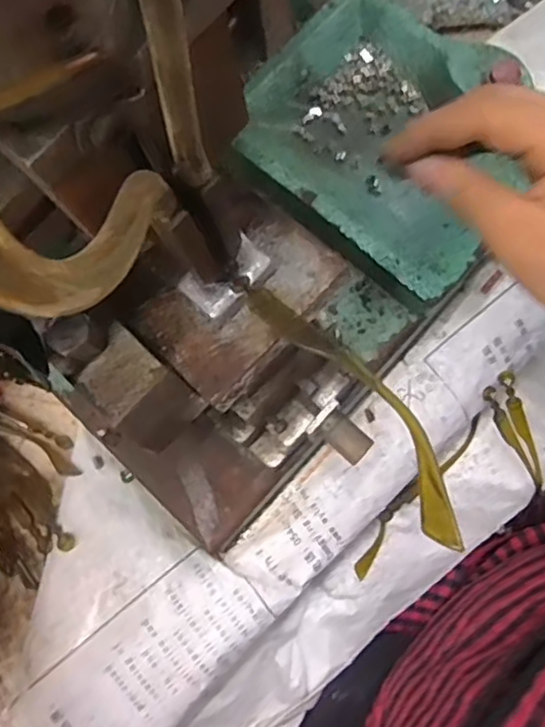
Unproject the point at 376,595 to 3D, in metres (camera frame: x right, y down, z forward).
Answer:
(0.081, 0.176, 0.484)

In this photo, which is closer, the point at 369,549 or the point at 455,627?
the point at 455,627

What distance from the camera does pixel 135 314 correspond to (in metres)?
0.27

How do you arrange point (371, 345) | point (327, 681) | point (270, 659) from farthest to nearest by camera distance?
point (270, 659) → point (327, 681) → point (371, 345)

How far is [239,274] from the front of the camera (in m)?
0.26

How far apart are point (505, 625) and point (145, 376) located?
9.03 inches

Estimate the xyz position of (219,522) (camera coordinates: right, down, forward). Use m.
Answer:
(-0.032, 0.098, 0.394)

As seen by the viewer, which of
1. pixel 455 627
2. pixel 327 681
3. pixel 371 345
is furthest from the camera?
pixel 327 681

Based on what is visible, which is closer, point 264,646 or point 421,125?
point 421,125

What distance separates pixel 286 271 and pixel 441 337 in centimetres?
22.5

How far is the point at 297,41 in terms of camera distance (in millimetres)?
434

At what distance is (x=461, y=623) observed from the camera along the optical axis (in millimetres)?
354

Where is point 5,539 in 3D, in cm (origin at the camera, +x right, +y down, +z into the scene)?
(-18.1, 11.9, 44.1)

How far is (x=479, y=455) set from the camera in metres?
0.54

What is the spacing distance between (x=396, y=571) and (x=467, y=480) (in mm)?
106

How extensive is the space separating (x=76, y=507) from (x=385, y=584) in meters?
0.24

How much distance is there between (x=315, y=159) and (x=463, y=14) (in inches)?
8.67

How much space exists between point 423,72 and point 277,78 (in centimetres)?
10.4

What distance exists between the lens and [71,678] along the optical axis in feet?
1.32

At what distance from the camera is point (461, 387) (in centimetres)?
44.4

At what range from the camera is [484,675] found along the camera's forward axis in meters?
0.29

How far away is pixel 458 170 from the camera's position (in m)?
0.26

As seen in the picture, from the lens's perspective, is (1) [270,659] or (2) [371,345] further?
(1) [270,659]
